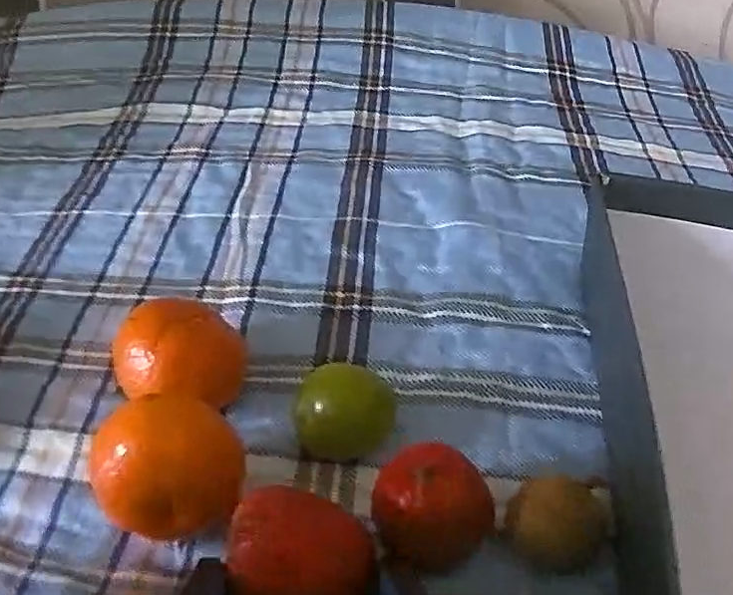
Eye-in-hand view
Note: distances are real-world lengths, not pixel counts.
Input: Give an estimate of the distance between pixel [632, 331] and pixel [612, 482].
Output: approx 42 millimeters
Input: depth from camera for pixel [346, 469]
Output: Looks like 203 millimeters.
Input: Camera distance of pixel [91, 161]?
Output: Roughly 342 millimeters from the viewpoint.
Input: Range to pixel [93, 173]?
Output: 331 millimeters, roughly.
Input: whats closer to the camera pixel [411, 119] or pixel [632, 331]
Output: Pixel [632, 331] is the nearer one.
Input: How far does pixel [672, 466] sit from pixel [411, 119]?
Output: Approximately 228 millimeters.
